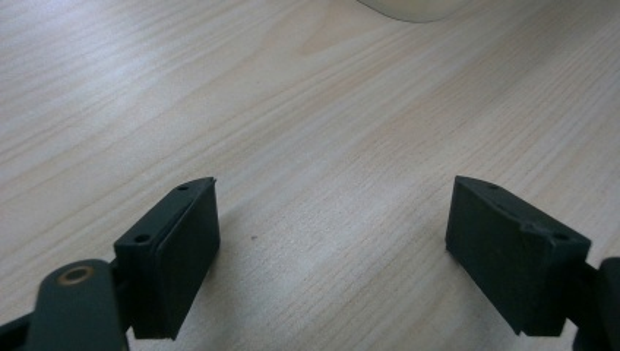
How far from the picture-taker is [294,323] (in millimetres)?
93

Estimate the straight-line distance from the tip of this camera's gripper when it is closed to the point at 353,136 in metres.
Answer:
0.03

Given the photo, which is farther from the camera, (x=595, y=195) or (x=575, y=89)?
(x=575, y=89)

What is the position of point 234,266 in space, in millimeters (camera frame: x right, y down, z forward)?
(-24, 29, 101)

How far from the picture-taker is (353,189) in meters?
0.12

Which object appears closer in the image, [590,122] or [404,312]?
[404,312]

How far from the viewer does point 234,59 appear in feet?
0.48

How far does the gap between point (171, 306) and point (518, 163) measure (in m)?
0.13

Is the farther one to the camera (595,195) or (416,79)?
(416,79)

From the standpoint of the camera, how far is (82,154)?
12.0 centimetres

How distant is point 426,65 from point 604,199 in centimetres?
8.6

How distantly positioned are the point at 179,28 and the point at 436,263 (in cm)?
15.6

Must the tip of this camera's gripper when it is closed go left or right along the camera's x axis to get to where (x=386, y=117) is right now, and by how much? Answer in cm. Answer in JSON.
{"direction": "right", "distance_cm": 2.2}

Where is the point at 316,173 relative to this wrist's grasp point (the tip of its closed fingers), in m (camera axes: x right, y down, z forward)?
(-0.007, -0.008, 0.004)

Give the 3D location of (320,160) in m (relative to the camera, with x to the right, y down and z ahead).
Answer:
(0.004, -0.006, 0.121)

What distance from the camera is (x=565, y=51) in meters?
0.15

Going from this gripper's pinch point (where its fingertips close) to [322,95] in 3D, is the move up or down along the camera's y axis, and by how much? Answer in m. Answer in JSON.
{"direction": "up", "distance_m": 0.042}

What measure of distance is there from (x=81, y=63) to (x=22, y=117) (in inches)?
1.34

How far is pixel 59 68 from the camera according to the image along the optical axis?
0.14 m

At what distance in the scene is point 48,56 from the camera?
14.5cm

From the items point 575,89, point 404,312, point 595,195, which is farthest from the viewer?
point 575,89

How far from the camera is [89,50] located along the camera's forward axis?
5.81 inches

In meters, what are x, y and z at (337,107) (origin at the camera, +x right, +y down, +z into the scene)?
(0.011, -0.029, 0.133)

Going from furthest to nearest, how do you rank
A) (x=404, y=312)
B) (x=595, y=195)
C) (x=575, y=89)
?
(x=575, y=89) → (x=595, y=195) → (x=404, y=312)

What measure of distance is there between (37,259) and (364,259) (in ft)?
0.34

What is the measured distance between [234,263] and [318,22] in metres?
0.12

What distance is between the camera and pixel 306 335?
0.09 meters
